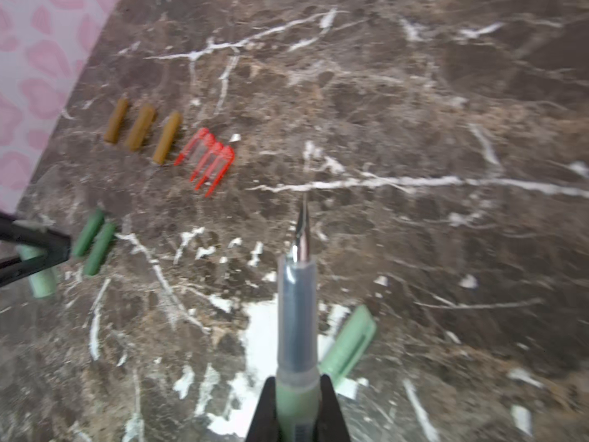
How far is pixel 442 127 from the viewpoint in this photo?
204mm

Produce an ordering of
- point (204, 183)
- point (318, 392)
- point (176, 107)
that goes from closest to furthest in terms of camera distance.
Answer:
point (318, 392), point (204, 183), point (176, 107)

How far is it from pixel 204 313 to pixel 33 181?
1.312 ft

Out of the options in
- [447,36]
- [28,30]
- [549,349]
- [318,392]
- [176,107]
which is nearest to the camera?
[318,392]

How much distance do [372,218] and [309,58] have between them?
16.4 cm

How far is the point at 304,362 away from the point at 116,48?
537 mm

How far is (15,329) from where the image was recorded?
361mm

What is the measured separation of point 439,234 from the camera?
0.623ft

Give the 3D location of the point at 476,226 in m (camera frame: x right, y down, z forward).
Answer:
(0.118, 0.003, 0.182)

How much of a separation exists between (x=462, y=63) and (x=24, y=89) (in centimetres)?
64.8

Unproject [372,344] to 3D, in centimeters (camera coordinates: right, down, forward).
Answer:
(5.2, 7.7, 19.1)

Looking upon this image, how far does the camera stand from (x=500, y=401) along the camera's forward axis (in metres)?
0.159

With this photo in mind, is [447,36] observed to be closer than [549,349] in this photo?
No

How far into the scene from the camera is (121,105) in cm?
36.8

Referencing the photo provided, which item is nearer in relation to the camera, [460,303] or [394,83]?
[460,303]

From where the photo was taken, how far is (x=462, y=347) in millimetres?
171

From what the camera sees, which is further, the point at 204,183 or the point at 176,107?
the point at 176,107

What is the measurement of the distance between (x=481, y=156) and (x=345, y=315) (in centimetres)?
13.9

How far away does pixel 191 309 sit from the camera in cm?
25.8

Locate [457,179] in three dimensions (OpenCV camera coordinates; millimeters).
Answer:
(112, -27, 193)

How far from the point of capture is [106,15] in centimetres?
53.0

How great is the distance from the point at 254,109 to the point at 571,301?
0.903 ft

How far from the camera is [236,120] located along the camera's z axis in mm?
290
